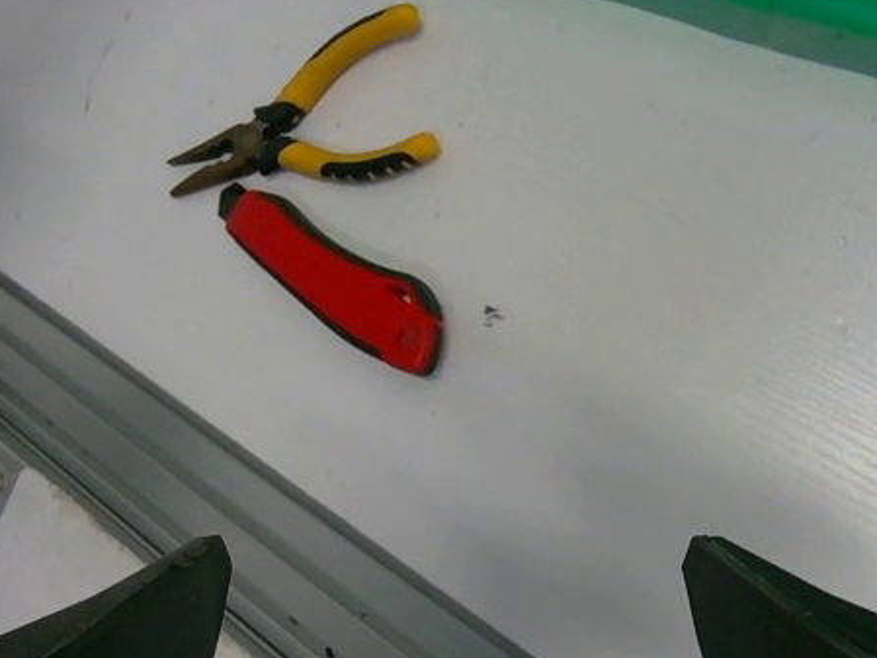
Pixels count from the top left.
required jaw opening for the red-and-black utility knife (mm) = 31
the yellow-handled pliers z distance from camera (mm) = 377
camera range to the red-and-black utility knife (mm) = 331
